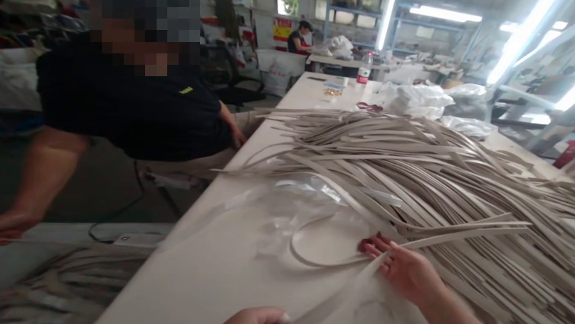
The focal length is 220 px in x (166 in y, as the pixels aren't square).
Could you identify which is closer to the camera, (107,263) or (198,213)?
(198,213)

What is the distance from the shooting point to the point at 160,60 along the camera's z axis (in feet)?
2.334

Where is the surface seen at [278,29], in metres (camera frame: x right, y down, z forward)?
(-0.125, -4.828, 7.018)

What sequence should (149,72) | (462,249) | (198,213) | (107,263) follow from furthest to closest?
(107,263) → (149,72) → (198,213) → (462,249)

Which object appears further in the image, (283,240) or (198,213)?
(198,213)

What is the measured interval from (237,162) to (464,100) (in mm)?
1240

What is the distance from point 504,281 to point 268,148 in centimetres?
67.1

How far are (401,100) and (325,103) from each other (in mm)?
452

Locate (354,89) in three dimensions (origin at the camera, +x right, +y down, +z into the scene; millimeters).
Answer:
(516, -745, 1731)

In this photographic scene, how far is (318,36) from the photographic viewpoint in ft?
23.529

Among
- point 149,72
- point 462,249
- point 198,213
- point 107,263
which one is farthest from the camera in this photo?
point 107,263

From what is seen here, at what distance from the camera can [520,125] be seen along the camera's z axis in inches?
48.35

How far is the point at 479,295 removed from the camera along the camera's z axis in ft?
0.895

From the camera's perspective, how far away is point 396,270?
331 mm

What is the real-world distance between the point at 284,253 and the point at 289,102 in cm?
108.8

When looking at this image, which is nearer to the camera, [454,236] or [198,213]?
[454,236]

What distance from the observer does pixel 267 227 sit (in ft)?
1.516

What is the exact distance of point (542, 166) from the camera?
2.037ft

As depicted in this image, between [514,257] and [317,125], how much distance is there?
84.7cm

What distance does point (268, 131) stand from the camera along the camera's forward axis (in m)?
0.939

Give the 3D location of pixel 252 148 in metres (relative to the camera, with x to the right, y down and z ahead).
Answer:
(-0.101, -0.054, 0.789)

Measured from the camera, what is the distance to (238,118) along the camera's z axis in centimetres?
124.6

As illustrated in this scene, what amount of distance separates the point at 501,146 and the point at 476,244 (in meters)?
0.903
